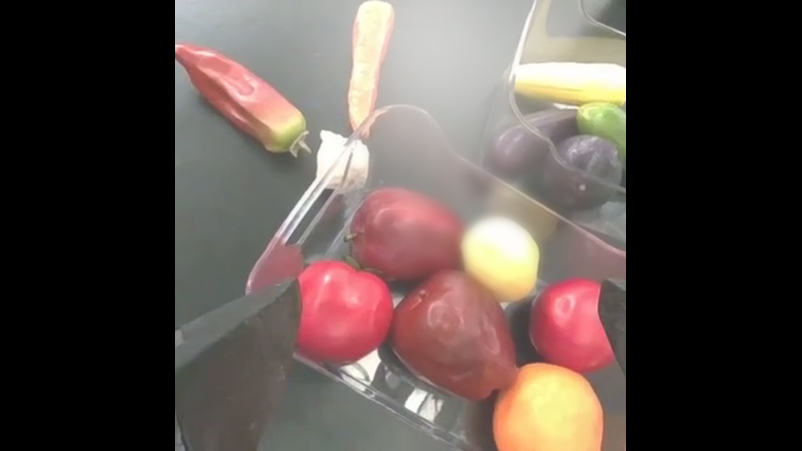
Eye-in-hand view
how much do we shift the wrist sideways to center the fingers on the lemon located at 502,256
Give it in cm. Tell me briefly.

Looks like 4.6 cm right.

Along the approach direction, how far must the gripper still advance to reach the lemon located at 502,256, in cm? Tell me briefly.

15.7 cm or so.

